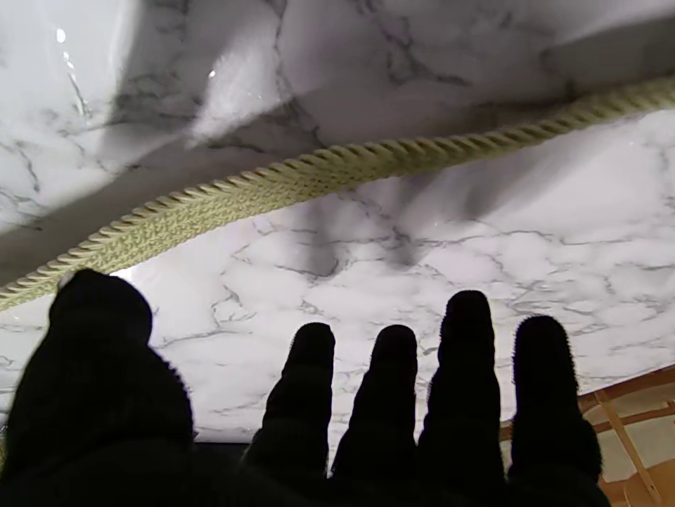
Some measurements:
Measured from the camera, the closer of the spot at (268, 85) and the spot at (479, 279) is the spot at (268, 85).
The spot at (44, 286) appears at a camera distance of 0.162 m.
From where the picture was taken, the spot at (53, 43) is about 0.099 m away.
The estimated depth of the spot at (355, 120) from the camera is 0.121 m.
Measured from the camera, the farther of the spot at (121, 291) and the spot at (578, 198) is the spot at (578, 198).
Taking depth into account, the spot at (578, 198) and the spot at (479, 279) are 0.063 m apart.
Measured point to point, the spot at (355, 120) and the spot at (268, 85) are 0.027 m apart.
